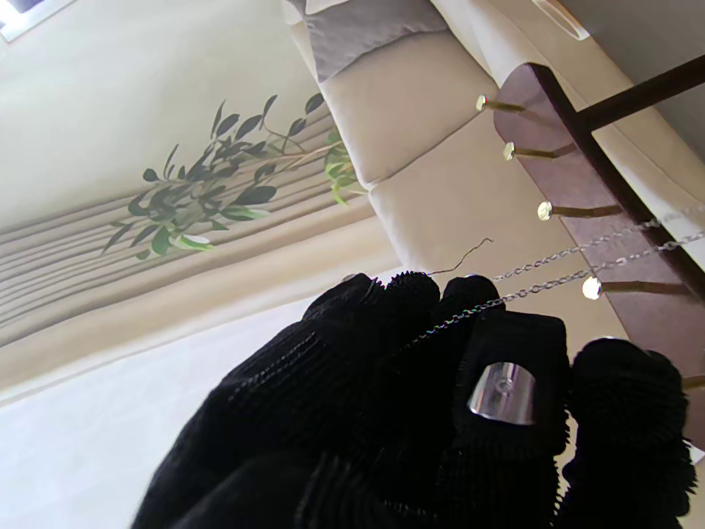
Estimate how far the point at x=696, y=51 lies from the point at x=54, y=59 in the physical scene. (Unit: m) Tell me briefly. From the point at x=54, y=59 to the point at x=696, y=51 it is 0.982 m.
What is the distance between the camera and the point at x=227, y=66? (Unit: m) Tell me briefly. Looking through the camera, the point at x=227, y=66 is about 0.689 m away.
Estimate depth: the point at x=237, y=64. (Unit: m) Tell me briefly. The estimated depth of the point at x=237, y=64 from the camera is 0.685 m.
